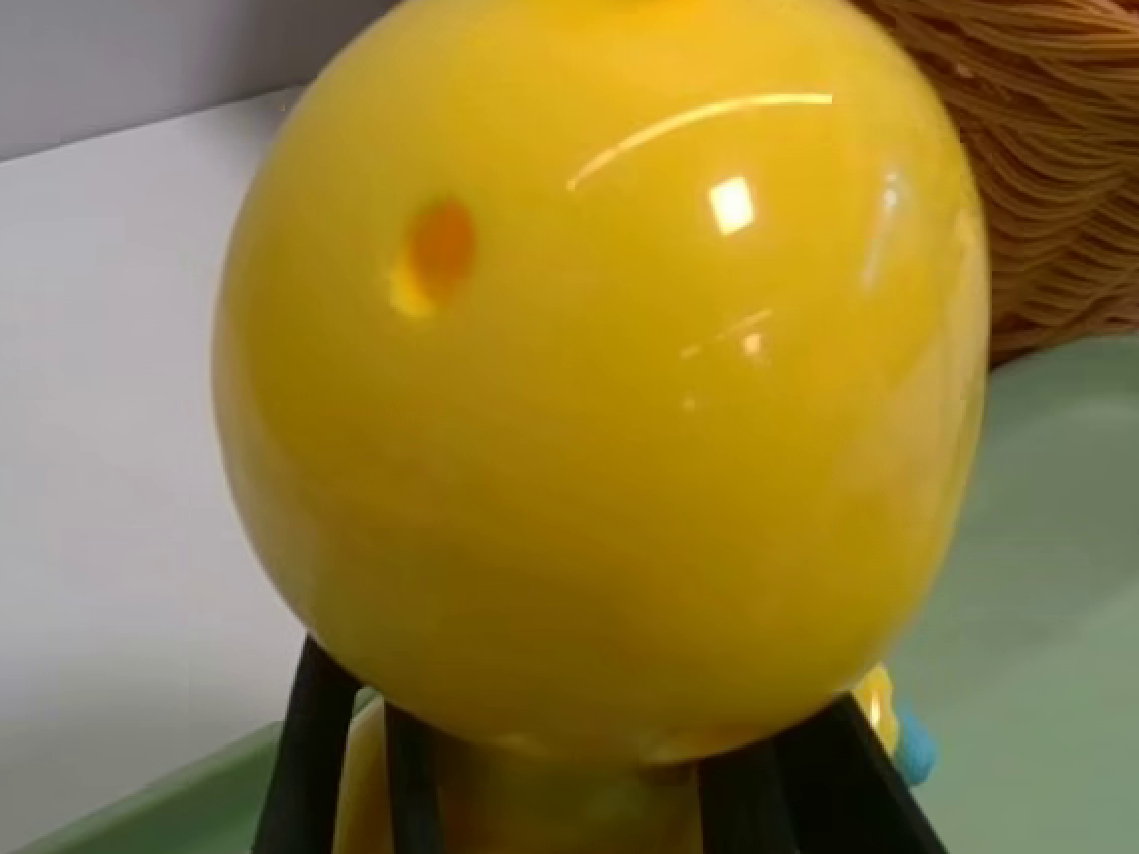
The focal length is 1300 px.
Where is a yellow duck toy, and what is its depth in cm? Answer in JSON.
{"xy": [601, 324], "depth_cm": 6.5}
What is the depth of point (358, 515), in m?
0.073
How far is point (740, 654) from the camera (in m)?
0.074
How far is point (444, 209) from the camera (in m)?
0.068
